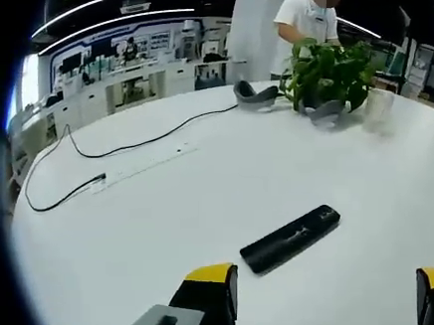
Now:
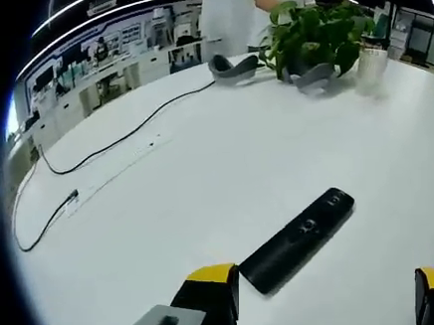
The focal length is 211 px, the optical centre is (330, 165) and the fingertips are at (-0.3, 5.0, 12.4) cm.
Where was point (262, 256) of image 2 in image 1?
[260, 245]
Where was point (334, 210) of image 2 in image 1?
[323, 221]
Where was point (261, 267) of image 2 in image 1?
[258, 253]
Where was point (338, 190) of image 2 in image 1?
[329, 207]
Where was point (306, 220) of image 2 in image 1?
[299, 225]
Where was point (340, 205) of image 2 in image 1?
[329, 218]
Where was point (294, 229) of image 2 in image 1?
[288, 230]
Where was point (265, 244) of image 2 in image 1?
[264, 237]
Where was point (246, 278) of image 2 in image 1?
[244, 260]
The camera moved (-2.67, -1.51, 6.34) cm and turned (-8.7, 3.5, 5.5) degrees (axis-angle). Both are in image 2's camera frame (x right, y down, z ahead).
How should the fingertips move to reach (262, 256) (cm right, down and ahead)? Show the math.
In image 1: (260, 245)
Lens distortion: significant, but it mostly cancels in the depth
Without the rotation = (260, 245) rotated by (8.7, -3.5, -5.5) degrees = (255, 218)
Shift in y = 218 - 256 = -38 px
Pixels from centre = 218 - 165 = 53 px
Depth = (focal length * move down - pixels from centre * move ahead) / shift = (211 * (-1.51) - 53 * 6.34) / (-38) = (-318.61 - 336.02) / (-38) = -654.63 / (-38) = 17.2 cm
Right of the camera ≈ -6.2 cm
Down from the camera ≈ 8.4 cm
Offset = (right, down, depth) - fingertips = (-6.2, 8.4, 17.2) - (-0.3, 5.0, 12.4) = (-5.9, 3.4, 4.8) cm
Between the fingers? no
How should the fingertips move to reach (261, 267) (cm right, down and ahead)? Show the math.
In image 1: (258, 253)
Lens distortion: significant, but it mostly cancels in the depth
Without the rotation = (258, 253) rotated by (8.7, -3.5, -5.5) degrees = (255, 226)
Shift in y = 226 - 267 = -41 px
Pixels from centre = 226 - 165 = 61 px
Depth = (focal length * move down - pixels from centre * move ahead) / shift = (211 * (-1.51) - 61 * 6.34) / (-41) = (-318.61 - 386.74) / (-41) = -705.35 / (-41) = 17.2 cm
Right of the camera ≈ -6.4 cm
Down from the camera ≈ 9.6 cm
Offset = (right, down, depth) - fingertips = (-6.4, 9.6, 17.2) - (-0.3, 5.0, 12.4) = (-6.1, 4.6, 4.8) cm
Between the fingers? no
